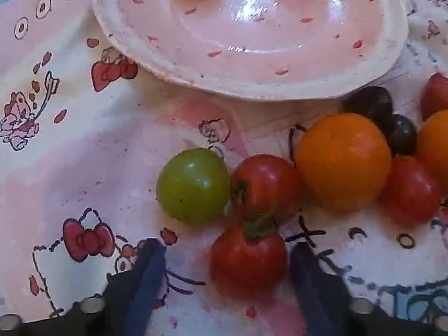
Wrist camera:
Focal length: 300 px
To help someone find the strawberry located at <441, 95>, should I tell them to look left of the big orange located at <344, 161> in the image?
No

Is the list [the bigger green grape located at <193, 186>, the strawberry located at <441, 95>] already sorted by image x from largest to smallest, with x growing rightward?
No

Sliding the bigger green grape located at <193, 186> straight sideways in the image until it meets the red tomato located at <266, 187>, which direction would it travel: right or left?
Right

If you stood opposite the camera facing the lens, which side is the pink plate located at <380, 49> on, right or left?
Left

